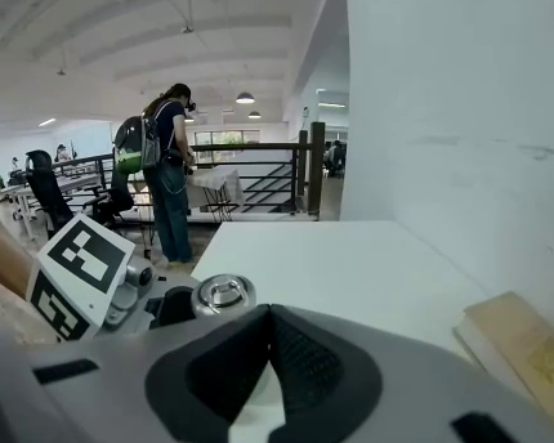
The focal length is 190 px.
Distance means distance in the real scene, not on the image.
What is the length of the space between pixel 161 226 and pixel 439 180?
1982mm

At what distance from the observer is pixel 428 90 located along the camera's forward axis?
1.348 ft

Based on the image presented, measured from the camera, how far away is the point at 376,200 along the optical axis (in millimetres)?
781

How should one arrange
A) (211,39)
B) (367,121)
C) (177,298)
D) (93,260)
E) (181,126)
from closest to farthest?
(93,260), (177,298), (367,121), (181,126), (211,39)

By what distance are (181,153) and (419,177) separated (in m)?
1.555

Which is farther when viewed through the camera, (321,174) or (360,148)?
(321,174)

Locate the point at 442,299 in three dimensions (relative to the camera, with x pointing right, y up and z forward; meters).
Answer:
(0.311, -0.150, 0.293)

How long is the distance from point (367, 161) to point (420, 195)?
0.391 meters

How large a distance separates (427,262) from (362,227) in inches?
9.18

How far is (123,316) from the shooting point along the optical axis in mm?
121

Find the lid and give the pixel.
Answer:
[222, 294]

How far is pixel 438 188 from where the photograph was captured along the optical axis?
437 millimetres

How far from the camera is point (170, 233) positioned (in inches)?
68.45

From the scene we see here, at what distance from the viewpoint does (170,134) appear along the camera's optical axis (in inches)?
51.87

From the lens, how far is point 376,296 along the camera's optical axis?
32.6 centimetres

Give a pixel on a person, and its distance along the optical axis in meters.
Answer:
(165, 170), 1.394 meters

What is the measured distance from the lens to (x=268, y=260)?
44.2 cm

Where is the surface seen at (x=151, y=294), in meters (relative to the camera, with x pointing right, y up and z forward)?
(-0.121, -0.072, 0.164)

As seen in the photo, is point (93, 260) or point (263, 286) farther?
point (263, 286)
